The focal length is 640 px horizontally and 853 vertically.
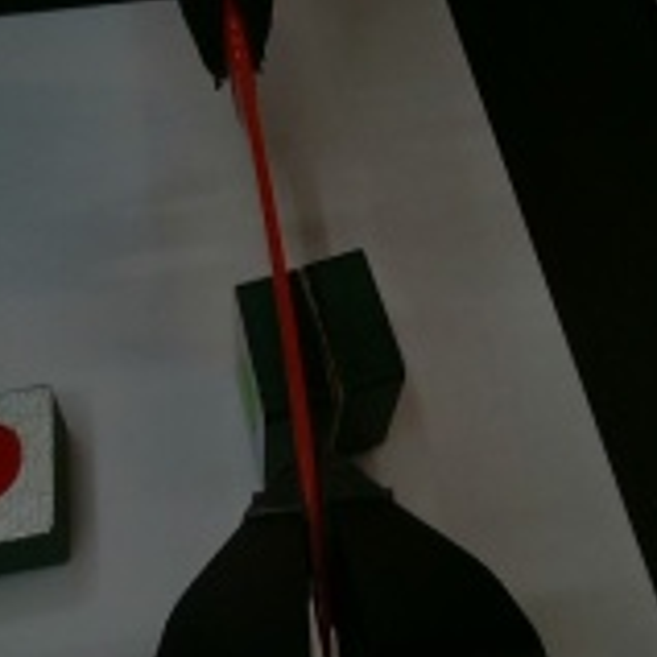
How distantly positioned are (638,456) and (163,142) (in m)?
0.208

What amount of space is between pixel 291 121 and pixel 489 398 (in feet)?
0.397

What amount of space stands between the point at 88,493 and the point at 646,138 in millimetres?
263

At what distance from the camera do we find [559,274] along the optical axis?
264 mm

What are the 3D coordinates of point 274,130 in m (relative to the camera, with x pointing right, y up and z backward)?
(-0.023, 0.062, -0.274)

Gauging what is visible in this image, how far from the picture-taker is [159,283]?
24.2 centimetres

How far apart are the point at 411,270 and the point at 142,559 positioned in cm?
12.9

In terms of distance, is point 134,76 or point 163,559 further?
point 134,76

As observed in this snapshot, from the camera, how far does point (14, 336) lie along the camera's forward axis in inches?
8.90

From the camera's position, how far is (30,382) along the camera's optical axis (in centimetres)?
22.0

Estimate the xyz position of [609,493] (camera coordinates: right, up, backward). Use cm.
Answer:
(9.8, -4.3, -22.4)

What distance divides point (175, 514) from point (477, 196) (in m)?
0.155

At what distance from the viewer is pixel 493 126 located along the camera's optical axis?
291 mm

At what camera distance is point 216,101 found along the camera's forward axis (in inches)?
10.98

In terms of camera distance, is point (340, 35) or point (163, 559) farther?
point (340, 35)

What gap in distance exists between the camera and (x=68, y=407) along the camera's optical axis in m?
0.218

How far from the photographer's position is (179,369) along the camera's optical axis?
0.750ft

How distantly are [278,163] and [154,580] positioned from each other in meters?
0.136

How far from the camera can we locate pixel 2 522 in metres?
0.181

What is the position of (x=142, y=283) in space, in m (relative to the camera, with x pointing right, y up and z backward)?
(-0.071, 0.013, -0.241)

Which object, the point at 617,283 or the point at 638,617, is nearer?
the point at 638,617
